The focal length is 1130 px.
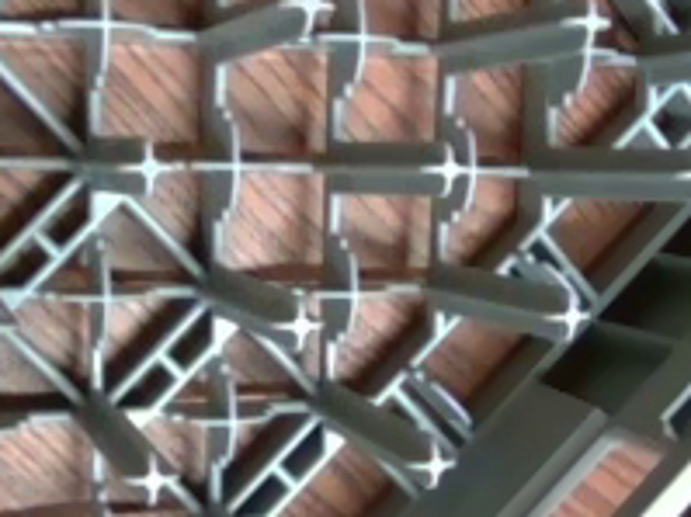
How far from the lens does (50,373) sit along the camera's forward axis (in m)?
0.334

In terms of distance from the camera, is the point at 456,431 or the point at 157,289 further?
the point at 456,431

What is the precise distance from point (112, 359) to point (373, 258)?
0.297 ft

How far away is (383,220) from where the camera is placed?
0.370 meters

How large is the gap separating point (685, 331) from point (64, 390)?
193mm

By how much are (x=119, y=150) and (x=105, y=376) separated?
6.9 cm

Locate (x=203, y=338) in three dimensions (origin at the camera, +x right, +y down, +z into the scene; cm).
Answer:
(-4.4, 2.5, 34.4)

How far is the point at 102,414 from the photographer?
0.327m

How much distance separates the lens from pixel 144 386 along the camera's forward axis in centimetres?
34.2

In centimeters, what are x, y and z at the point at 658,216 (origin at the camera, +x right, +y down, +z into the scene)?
(10.7, -1.3, 40.5)

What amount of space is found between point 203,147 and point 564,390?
141mm

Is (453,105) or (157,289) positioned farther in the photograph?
(453,105)

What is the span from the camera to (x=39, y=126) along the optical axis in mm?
326

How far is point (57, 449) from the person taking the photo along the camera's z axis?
1.108ft

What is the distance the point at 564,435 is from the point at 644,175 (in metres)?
0.082

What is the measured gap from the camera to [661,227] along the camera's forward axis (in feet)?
1.324

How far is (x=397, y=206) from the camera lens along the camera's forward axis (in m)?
0.370

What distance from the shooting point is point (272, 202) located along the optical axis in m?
0.355

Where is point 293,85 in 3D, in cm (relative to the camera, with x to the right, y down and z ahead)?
(-1.7, -5.3, 35.6)

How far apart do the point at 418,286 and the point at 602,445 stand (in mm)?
76
